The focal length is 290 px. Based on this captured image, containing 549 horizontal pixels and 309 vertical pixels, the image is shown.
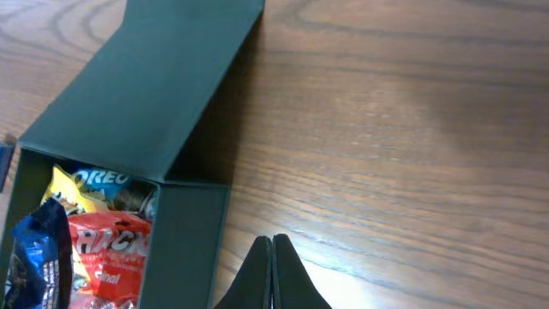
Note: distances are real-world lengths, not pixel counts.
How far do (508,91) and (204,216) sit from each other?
0.748 ft

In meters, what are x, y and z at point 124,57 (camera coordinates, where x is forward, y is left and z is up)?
(0.289, 0.153, 0.099)

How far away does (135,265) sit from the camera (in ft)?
0.754

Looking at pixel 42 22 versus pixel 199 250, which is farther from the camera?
pixel 42 22

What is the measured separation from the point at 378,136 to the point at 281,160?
0.078 meters

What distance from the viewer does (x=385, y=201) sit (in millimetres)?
204

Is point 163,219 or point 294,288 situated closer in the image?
point 294,288

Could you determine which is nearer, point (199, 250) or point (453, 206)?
point (453, 206)

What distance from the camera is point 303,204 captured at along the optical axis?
0.753ft

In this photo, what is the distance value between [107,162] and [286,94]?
0.150m

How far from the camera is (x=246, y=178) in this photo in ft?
0.833

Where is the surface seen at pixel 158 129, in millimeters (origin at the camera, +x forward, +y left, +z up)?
(211, 86, 19)

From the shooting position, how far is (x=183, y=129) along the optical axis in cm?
20.3

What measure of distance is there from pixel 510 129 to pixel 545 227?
2.29 inches

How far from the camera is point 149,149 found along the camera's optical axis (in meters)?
0.202

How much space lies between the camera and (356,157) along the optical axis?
0.710ft

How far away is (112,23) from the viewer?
36.2 centimetres

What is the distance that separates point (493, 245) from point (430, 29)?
0.147m

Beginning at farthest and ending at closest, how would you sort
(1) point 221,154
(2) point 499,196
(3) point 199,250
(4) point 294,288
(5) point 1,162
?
(5) point 1,162, (1) point 221,154, (3) point 199,250, (2) point 499,196, (4) point 294,288

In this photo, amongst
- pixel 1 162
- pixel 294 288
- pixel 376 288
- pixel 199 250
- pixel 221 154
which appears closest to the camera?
pixel 294 288

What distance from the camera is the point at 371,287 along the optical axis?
20.3cm

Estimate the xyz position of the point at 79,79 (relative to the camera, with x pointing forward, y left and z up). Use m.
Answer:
(0.292, 0.202, 0.078)

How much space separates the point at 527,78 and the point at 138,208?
28.9 cm
